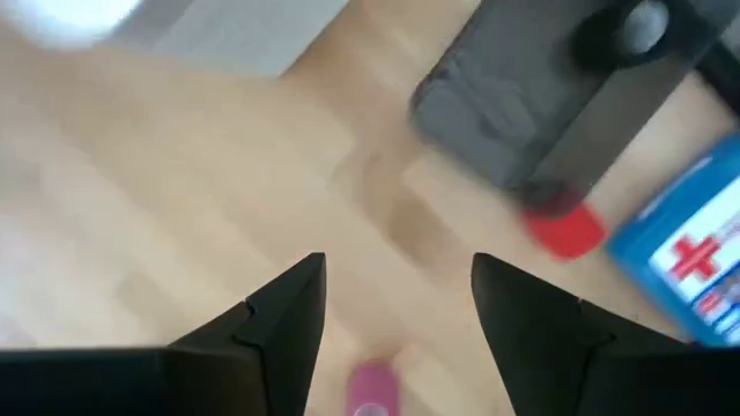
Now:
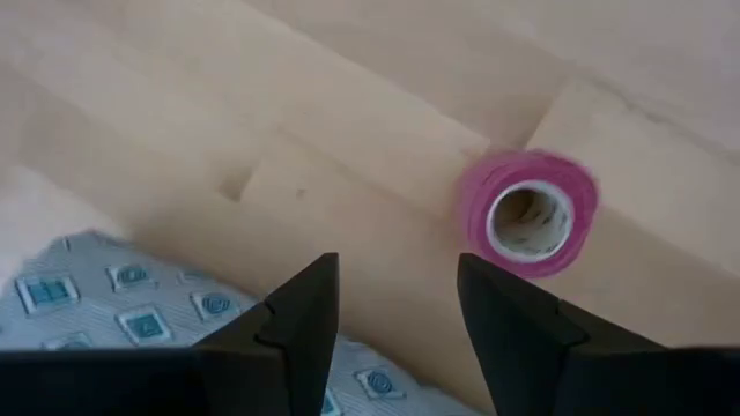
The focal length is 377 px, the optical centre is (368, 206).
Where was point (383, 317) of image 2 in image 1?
out of view
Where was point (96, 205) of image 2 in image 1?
[150, 339]
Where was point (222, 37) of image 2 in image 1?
[246, 276]
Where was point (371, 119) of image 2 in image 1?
hidden
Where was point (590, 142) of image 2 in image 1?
[410, 377]
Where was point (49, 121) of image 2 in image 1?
[131, 287]
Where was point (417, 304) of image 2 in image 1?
out of view
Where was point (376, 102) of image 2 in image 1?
hidden
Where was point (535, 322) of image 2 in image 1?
on the gripper
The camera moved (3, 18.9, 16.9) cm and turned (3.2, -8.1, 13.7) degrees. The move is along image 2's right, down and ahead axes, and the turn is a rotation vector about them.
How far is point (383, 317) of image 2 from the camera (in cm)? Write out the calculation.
Match in image 1: out of view, so can't triangulate
Estimated depth ≈ 18.3 cm
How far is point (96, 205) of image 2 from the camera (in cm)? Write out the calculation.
Match in image 1: (150, 339)
Lens distortion: small
Without the rotation = (150, 339) rotated by (-3.2, 8.1, -13.7) degrees = (249, 394)
Disparity in y = 394 - 205 = 189 px
Pixels from centre = 394 - 206 = 188 px
Depth = (focal length * move down - pixels from centre * move ahead) / disparity = (377 * 18.9 - 188 * 16.9) / 189 = (7125.3 - 3177.2) / 189 = 3948.1 / 189 = 20.9 cm
